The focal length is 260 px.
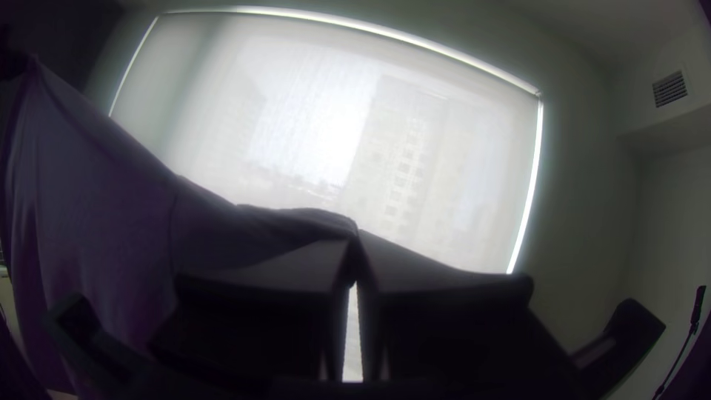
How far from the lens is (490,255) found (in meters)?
0.75

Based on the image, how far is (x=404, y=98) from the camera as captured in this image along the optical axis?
769 millimetres

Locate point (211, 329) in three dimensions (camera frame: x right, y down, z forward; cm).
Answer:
(-2.5, 2.7, 3.2)

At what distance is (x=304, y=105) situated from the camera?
0.75 metres

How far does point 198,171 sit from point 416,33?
0.87 metres

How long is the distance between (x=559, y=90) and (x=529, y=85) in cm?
19.4

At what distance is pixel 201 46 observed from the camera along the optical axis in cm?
75.5

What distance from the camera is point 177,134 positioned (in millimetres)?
732

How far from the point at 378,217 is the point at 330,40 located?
1.949 feet

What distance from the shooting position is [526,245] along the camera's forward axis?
74.3cm

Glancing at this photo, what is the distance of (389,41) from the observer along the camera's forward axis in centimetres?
78.0

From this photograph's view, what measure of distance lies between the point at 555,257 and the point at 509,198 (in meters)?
0.37

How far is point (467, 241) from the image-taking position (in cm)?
74.8

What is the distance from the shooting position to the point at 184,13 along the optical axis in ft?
2.50

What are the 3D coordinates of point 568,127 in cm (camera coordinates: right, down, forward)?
(88.5, -17.9, 77.6)

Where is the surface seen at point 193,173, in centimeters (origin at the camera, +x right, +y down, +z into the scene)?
(-54.3, 1.3, 72.6)

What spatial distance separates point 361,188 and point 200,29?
88.8 cm

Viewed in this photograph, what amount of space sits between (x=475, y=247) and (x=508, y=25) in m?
0.89
